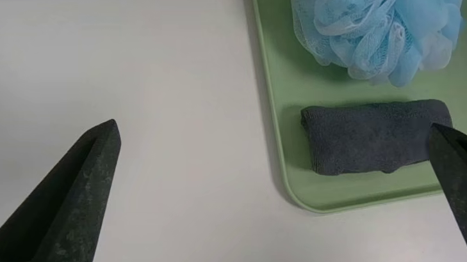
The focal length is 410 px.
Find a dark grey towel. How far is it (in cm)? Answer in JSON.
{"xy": [368, 138], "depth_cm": 32.2}
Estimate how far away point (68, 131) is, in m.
0.343
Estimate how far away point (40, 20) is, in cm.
35.3
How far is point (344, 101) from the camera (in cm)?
37.7
